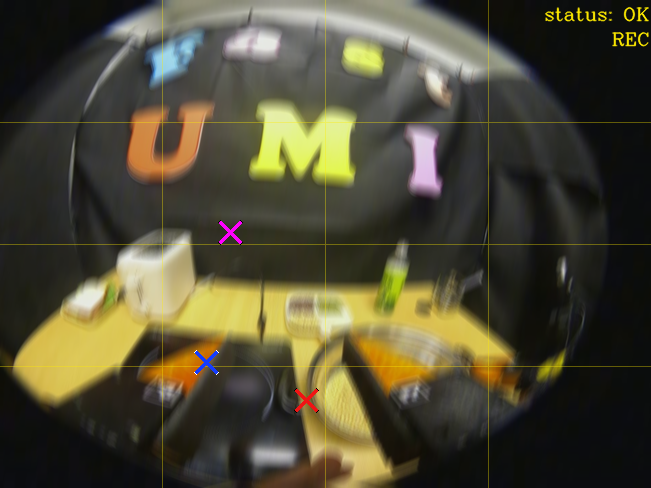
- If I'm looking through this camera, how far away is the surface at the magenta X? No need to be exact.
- 646 millimeters
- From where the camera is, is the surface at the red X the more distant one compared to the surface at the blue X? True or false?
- true
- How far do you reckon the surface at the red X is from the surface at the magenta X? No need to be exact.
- 588 millimeters
